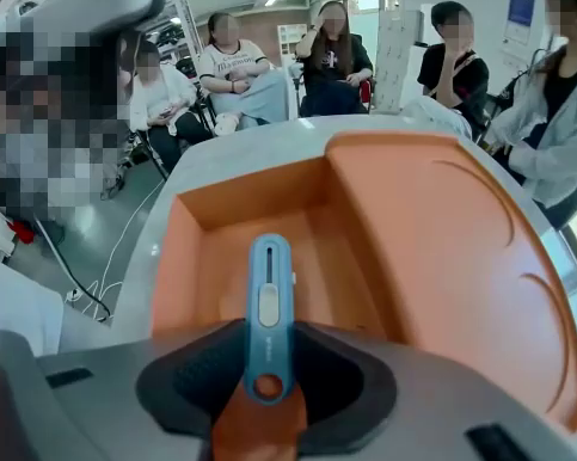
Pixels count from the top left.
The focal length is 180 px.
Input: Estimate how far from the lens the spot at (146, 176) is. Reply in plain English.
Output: Seen from the camera, the spot at (146, 176) lies at a depth of 151.6cm.
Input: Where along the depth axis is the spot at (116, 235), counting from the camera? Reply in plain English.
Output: In this image, the depth of the spot at (116, 235) is roughly 107.2cm.
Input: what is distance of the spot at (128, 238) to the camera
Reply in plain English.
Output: The range from the camera to the spot at (128, 238) is 103.6cm.
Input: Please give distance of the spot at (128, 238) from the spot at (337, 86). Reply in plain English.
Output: As the crow flies, the spot at (128, 238) to the spot at (337, 86) is 166.0cm.
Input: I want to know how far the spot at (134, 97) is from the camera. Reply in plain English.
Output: Seen from the camera, the spot at (134, 97) lies at a depth of 68.5cm.
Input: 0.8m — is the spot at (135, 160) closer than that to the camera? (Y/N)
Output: N.
